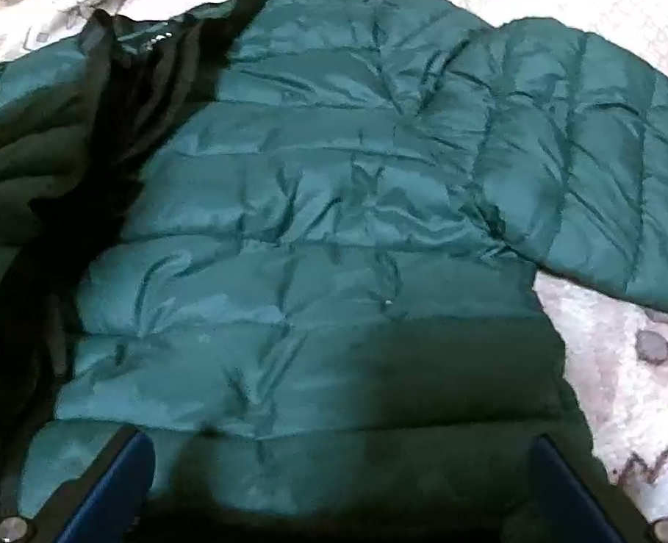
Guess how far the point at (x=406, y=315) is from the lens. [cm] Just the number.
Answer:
16.5
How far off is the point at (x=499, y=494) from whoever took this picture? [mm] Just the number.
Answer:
114
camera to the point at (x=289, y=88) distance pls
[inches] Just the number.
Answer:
9.9
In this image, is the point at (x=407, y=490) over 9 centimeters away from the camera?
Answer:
Yes
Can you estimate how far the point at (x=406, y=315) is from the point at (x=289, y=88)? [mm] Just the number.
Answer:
161
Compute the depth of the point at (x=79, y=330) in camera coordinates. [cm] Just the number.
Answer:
18.1
